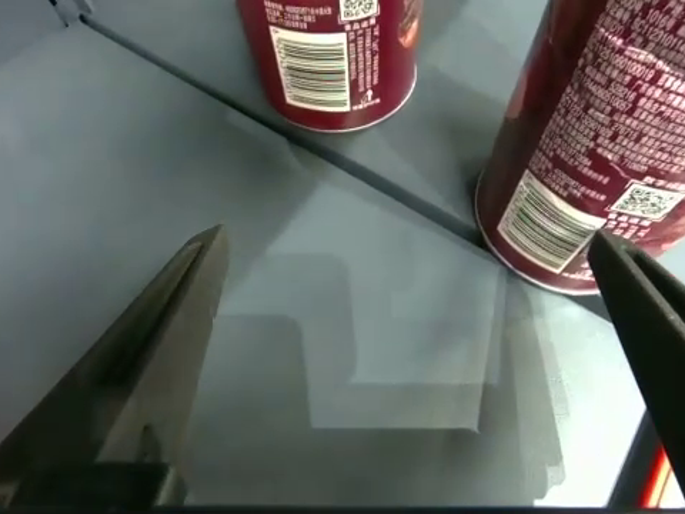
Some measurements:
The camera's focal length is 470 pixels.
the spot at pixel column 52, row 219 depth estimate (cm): 18.6
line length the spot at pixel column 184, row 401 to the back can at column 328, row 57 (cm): 11.5
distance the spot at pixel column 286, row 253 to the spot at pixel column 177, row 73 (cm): 10.6
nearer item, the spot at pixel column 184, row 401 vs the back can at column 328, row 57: spot at pixel column 184, row 401
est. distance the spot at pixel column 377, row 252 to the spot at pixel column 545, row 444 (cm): 8.3
